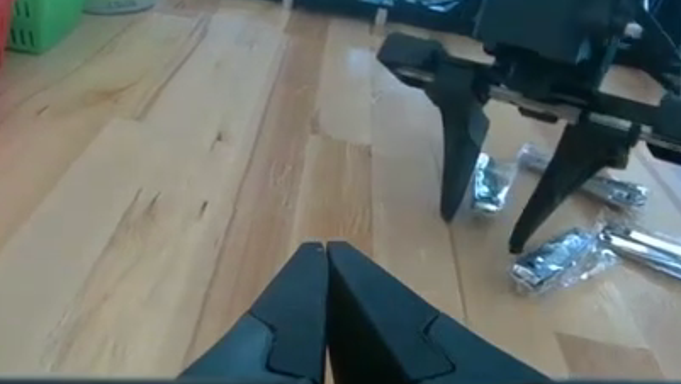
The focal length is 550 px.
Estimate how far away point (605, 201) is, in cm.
36.8
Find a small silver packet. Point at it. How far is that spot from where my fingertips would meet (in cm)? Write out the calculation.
Where the fingertips would meet: pixel (333, 263), depth: about 11.0 cm
Small silver packet: pixel (571, 257), depth: about 30.1 cm
Forward = object depth - fingertip depth = 30.1 - 11.0 = 19.1 cm
Right of the fingertips: about 14.9 cm
Down from the fingertips: about 3.1 cm
Total distance = sqrt(forward^2 + right^2 + down^2) = sqrt(19.1^2 + 14.9^2 + 3.1^2) = 24.4 cm
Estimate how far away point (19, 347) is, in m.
0.213
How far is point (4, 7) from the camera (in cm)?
37.1
